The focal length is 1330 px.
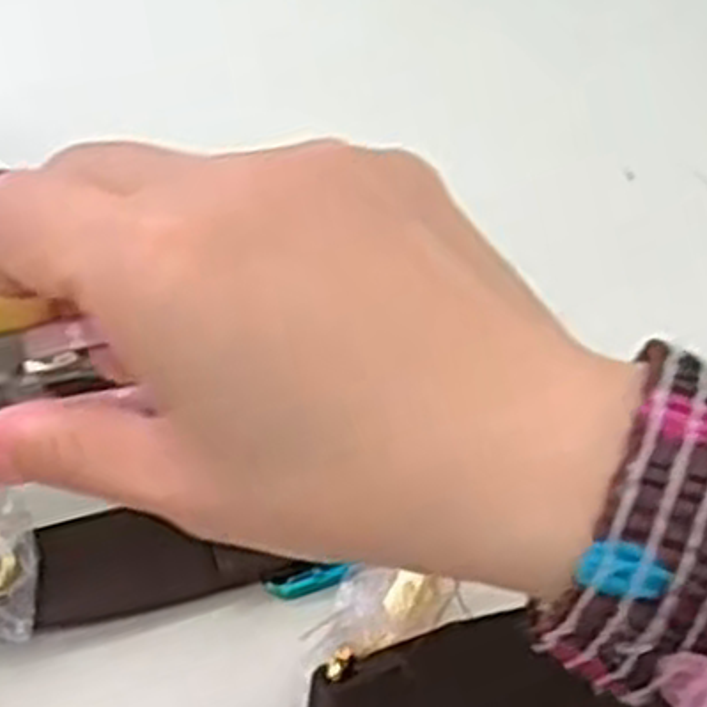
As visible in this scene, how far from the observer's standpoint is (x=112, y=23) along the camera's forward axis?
52.7 centimetres

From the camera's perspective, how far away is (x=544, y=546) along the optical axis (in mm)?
222

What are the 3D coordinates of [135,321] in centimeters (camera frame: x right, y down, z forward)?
(-3.7, -0.5, 23.5)

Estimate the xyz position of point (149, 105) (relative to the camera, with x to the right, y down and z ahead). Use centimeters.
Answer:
(-7.2, -8.9, 50.2)

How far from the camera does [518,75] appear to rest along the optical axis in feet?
1.628

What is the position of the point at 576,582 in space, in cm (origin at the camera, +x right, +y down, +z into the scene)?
(3.7, 3.8, 22.0)

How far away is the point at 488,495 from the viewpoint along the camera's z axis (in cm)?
22.3

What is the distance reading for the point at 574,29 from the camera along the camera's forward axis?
50.5 cm

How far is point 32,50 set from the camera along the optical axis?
1.688ft

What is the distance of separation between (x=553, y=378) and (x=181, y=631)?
0.528 feet

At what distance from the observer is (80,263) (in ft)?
0.776

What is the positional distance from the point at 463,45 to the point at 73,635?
26.8cm

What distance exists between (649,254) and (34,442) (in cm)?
24.9

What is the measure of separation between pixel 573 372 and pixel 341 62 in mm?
300

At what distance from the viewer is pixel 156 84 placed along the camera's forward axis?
507 mm

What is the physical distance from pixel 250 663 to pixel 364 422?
0.473 feet

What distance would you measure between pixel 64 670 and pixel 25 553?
0.034 m

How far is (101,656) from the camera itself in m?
0.353
